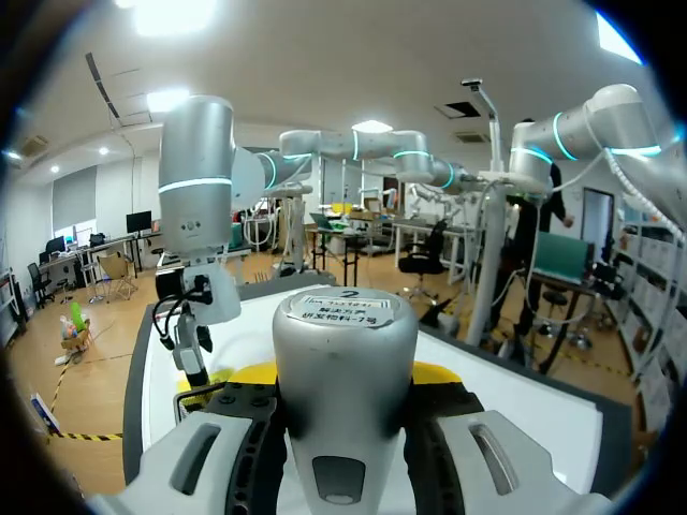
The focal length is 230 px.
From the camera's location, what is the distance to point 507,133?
2.71m

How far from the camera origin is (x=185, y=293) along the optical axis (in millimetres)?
211

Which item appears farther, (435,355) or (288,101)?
(288,101)

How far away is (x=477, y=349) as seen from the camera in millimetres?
412

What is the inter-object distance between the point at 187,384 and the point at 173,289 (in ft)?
0.56

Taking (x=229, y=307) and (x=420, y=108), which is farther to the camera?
(x=420, y=108)

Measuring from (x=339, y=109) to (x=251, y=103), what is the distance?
4.641 feet

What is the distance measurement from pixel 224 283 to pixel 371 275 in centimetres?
322.4

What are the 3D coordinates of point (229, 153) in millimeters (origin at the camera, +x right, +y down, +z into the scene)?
(-144, -134, 221)

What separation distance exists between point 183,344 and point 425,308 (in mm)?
2354

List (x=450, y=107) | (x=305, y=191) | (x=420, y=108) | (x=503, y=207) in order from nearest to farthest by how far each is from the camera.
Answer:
(x=503, y=207), (x=305, y=191), (x=450, y=107), (x=420, y=108)

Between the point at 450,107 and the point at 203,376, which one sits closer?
the point at 203,376

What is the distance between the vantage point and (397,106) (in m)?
2.81

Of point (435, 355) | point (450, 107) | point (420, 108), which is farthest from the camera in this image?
point (420, 108)

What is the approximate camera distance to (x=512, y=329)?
158.9 centimetres

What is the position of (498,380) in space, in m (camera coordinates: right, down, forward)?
(0.273, 0.210, 0.311)

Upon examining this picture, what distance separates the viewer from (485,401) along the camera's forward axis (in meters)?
0.27

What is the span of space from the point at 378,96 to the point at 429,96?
0.72m

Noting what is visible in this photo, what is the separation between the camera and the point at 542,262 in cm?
102.1

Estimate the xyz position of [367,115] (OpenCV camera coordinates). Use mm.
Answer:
(313, -2568, 3255)

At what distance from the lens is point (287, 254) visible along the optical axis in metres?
2.51

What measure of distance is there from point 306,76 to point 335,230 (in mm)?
2001

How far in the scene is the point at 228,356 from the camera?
383mm
